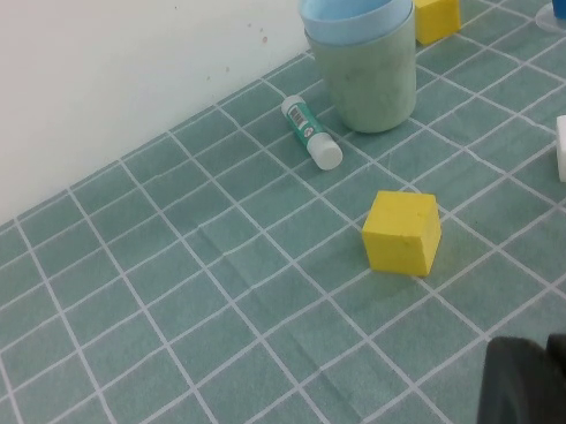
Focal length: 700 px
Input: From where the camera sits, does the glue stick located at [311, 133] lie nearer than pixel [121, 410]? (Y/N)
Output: N
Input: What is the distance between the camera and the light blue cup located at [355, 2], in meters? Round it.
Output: around 0.50 meters
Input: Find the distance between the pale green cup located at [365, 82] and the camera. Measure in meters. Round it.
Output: around 0.49 meters
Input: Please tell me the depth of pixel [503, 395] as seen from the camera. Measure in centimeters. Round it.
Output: around 10 centimeters
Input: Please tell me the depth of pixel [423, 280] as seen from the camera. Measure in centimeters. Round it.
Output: around 41 centimeters
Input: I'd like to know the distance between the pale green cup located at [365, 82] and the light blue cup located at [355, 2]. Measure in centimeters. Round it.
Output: around 6 centimeters
